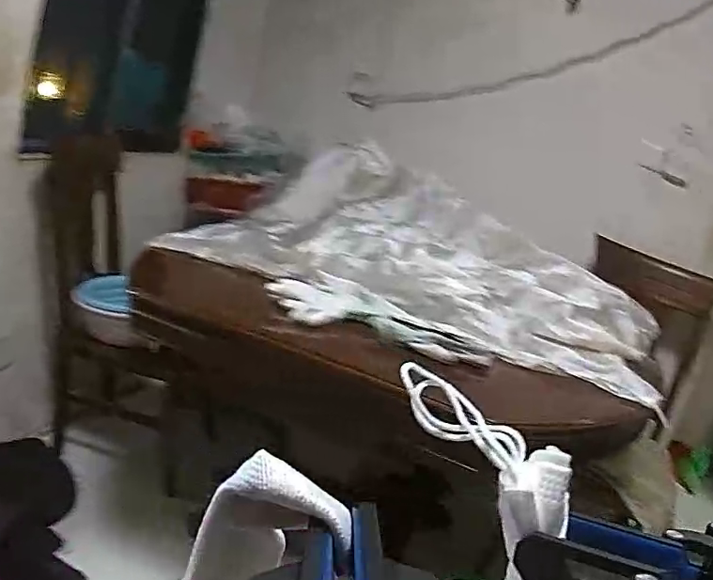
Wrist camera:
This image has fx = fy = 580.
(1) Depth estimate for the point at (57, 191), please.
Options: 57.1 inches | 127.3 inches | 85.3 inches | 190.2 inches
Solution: 57.1 inches
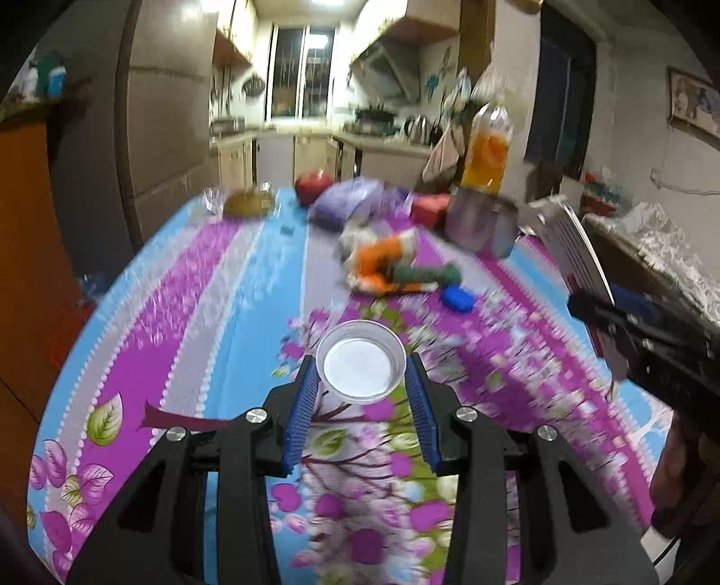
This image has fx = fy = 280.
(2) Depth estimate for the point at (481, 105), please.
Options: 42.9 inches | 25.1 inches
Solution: 42.9 inches
